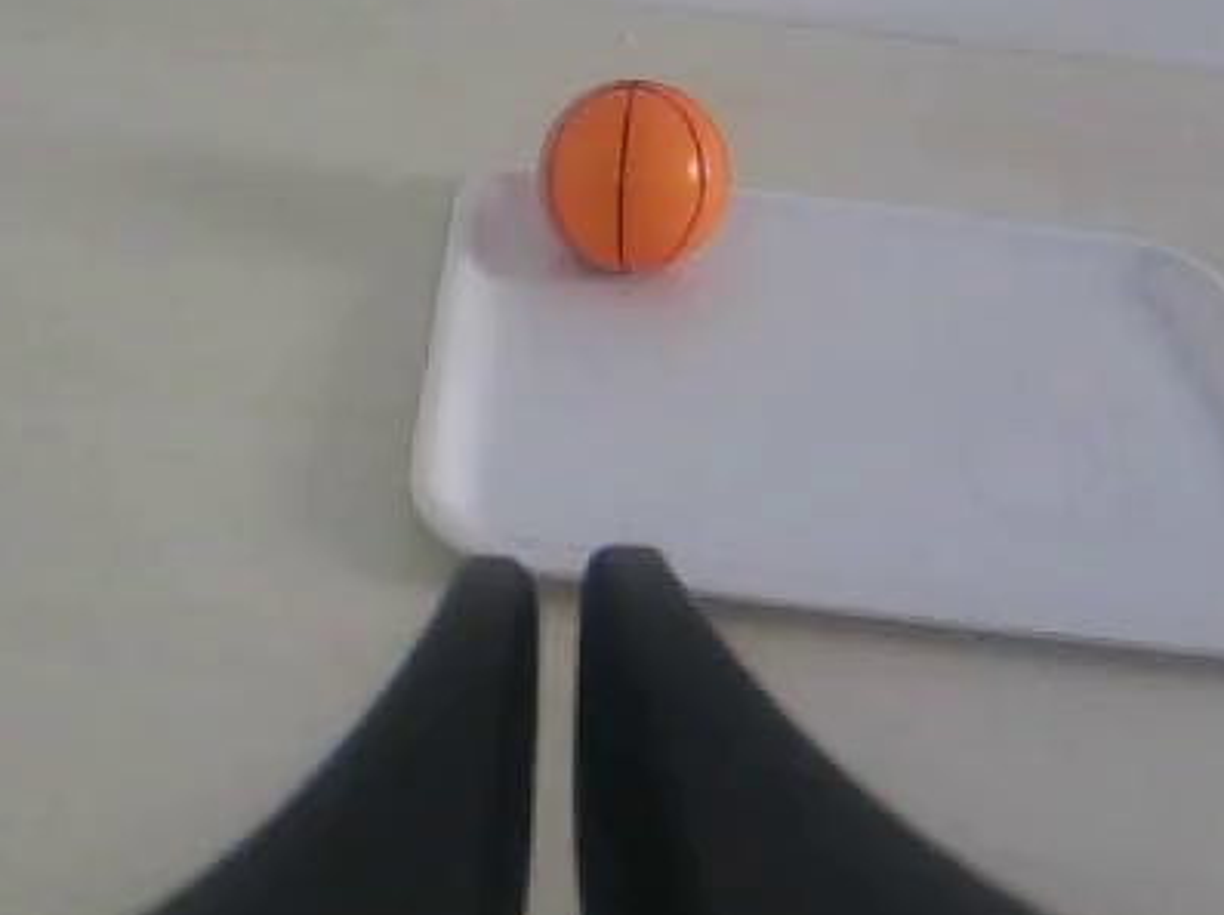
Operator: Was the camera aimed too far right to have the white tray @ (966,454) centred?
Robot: no
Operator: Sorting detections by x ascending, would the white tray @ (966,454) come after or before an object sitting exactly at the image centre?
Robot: after
